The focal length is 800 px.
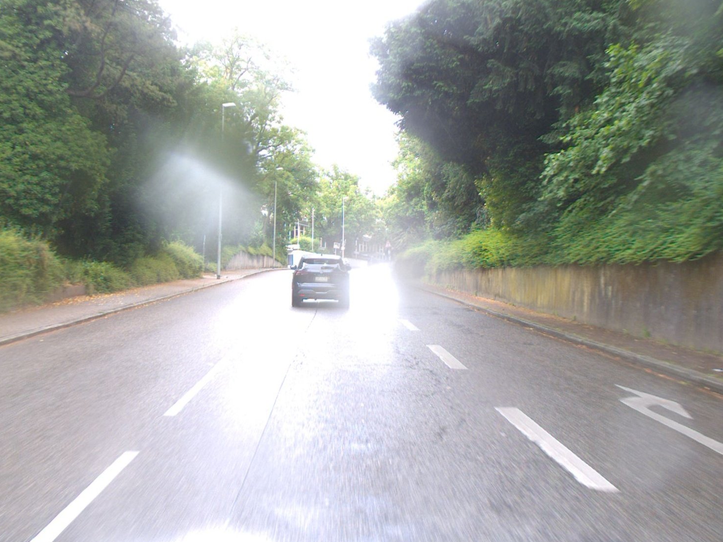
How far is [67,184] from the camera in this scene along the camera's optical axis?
80.8ft

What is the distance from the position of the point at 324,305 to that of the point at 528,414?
16.6 meters

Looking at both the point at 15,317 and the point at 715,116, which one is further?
the point at 15,317

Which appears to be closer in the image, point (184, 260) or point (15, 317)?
point (15, 317)

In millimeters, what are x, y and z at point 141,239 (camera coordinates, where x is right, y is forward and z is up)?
(-9424, 33868, 1260)

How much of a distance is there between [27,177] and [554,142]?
15.0 meters

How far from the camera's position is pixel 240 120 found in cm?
6123

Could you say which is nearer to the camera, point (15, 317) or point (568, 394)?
point (568, 394)

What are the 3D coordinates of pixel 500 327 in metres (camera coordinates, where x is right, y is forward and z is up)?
(3.19, 18.32, -1.23)

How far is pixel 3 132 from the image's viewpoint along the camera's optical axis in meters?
23.7

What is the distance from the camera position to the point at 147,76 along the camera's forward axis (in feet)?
100

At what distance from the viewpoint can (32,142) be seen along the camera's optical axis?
23493 mm

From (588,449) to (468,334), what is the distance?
9.56m

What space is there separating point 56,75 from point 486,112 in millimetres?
13220

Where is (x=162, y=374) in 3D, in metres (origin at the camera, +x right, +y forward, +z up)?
(-2.64, 10.50, -1.30)

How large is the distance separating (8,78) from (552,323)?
17.5m

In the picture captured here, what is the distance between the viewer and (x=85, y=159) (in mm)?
24250

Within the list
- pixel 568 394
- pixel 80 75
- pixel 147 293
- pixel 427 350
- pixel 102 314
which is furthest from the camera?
pixel 147 293

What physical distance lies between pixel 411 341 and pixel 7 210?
48.3 feet

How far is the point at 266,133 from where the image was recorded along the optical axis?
7721cm

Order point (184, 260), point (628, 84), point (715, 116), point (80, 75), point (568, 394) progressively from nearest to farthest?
1. point (568, 394)
2. point (715, 116)
3. point (628, 84)
4. point (80, 75)
5. point (184, 260)

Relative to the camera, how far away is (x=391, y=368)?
35.8 ft

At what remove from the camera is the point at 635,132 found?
1550cm
